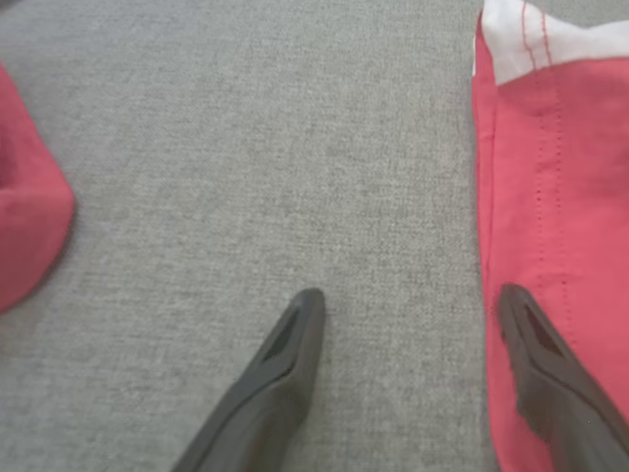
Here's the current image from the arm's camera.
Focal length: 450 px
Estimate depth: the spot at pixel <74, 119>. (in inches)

Maybe 6.1 in.

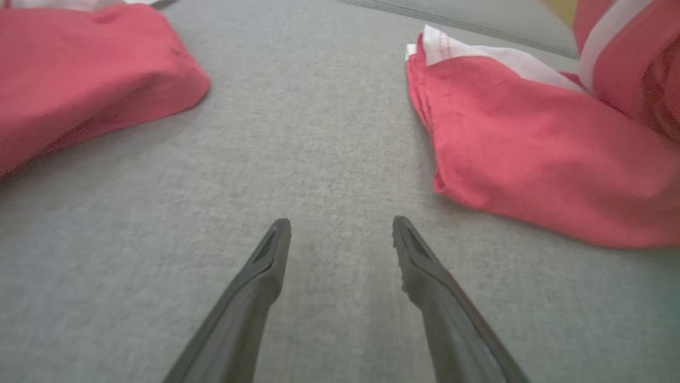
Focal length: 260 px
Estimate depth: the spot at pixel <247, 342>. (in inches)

Maybe 2.6 in.

